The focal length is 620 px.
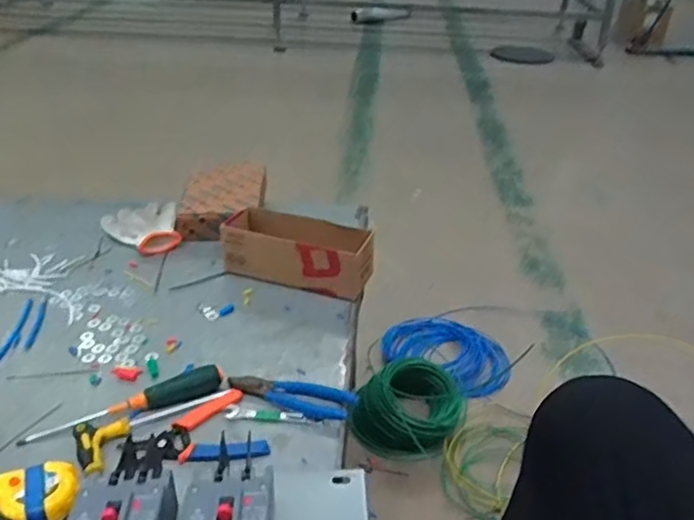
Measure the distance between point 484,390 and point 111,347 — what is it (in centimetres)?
84.6

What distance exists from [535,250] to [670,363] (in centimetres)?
77.0

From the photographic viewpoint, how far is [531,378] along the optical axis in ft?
4.644

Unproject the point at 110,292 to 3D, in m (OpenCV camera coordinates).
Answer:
(-0.361, 0.050, 0.976)

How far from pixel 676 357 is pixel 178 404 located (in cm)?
107.4

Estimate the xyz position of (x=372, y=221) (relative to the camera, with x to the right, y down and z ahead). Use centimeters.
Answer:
(8.8, -13.1, 211.7)

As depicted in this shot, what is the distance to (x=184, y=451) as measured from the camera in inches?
27.32

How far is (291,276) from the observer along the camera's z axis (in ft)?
3.157

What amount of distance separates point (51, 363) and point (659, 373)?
1207 millimetres

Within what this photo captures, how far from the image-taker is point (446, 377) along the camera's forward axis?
4.352ft

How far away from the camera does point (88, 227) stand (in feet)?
3.730

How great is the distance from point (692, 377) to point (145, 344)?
3.736ft

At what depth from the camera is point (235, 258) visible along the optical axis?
1.005 m

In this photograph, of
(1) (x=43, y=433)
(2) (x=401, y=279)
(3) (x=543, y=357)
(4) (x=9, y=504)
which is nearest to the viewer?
(4) (x=9, y=504)

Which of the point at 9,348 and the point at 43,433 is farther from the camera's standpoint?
the point at 9,348

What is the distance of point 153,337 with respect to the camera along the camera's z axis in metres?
0.881

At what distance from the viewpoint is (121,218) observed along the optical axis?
115.3 centimetres

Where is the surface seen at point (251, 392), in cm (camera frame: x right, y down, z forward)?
(-11.7, 16.5, 77.5)

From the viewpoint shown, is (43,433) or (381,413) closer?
(43,433)

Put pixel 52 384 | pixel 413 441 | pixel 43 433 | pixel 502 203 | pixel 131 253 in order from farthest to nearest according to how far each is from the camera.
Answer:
pixel 502 203, pixel 413 441, pixel 131 253, pixel 52 384, pixel 43 433

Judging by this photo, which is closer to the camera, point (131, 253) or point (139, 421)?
point (139, 421)

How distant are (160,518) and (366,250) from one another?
1.663ft

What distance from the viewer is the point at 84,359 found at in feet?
2.764
